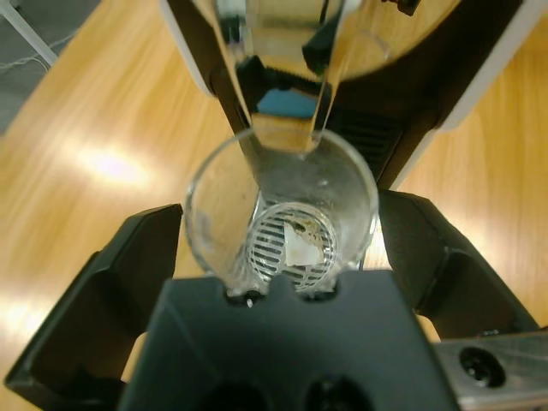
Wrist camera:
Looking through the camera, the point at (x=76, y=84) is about 29.2 centimeters away.
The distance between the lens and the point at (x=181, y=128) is 25.2 centimeters.
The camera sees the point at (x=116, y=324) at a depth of 7.8 centimeters.
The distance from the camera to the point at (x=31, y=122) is 28.1 centimeters.
